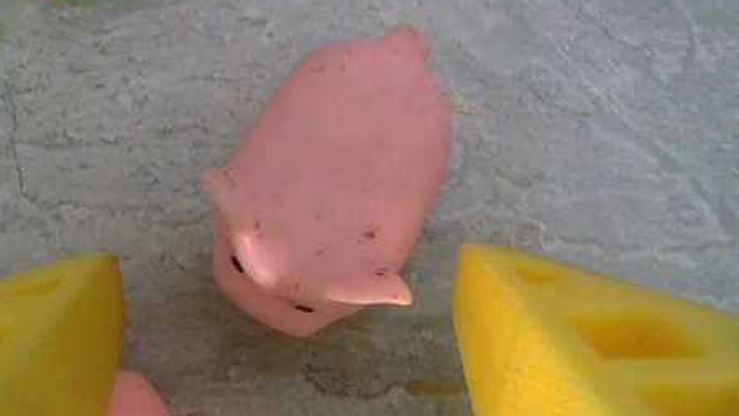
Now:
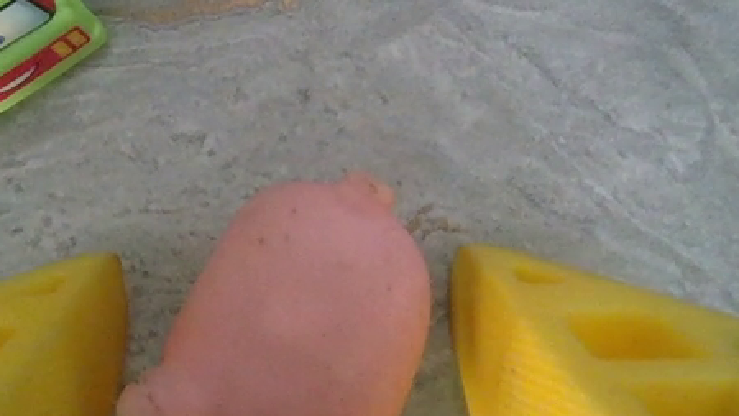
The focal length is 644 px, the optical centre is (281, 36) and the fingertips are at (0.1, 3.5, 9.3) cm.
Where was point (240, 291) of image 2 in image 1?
[302, 106]
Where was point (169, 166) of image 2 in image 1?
[234, 43]
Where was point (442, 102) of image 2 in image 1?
[468, 9]
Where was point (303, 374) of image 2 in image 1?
[349, 169]
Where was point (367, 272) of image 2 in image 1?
[406, 96]
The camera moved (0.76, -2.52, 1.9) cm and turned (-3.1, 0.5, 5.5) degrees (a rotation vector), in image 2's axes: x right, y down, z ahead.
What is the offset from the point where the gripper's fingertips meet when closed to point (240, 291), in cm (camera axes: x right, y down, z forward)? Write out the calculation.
In image 1: (302, 106)
Lens distortion: small
Without the rotation = (302, 106) rotated by (3.1, -0.5, -5.5) degrees = (301, 69)
Parallax in y = 69 - 291 = -222 px
Pixels from centre = 69 - 36 = 33 px
Depth = (focal length * move down - pixels from centre * move ahead) / parallax = (644 * (-2.52) - 33 * 1.9) / (-222) = (-1622.88 - 62.7) / (-222) = -1685.58 / (-222) = 7.6 cm
Right of the camera = (x - centre x) * depth / focal length = (240 - 281) * 7.6 / 644 = -0.5 cm
Down from the camera = (y - centre y) * depth / focal length = (291 - 36) * 7.6 / 644 = 3.0 cm
From the fingertips = (right, down, depth) - fingertips = (-0.5, 3.0, 7.6) - (0.1, 3.5, 9.3) = (-0.6, -0.5, -1.7) cm
Would closing now pinch that exact spot? maybe
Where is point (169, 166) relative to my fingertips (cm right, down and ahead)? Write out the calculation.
In image 1: (234, 43)
Lens distortion: small
Without the rotation = (234, 43) rotated by (3.1, -0.5, -5.5) degrees = (228, 13)
Parallax in y = 13 - 166 = -153 px
Pixels from centre = 13 - 36 = -23 px
Depth = (focal length * move down - pixels from centre * move ahead) / parallax = (644 * (-2.52) - (-23) * 1.9) / (-153) = (-1622.88 - (-43.7)) / (-153) = -1579.18 / (-153) = 10.3 cm
Right of the camera = (x - centre x) * depth / focal length = (169 - 281) * 10.3 / 644 = -1.8 cm
Down from the camera = (y - centre y) * depth / focal length = (166 - 36) * 10.3 / 644 = 2.1 cm
From the fingertips = (right, down, depth) - fingertips = (-1.8, 2.1, 10.3) - (0.1, 3.5, 9.3) = (-1.9, -1.4, 1.0) cm
Would closing now pinch that exact spot? no
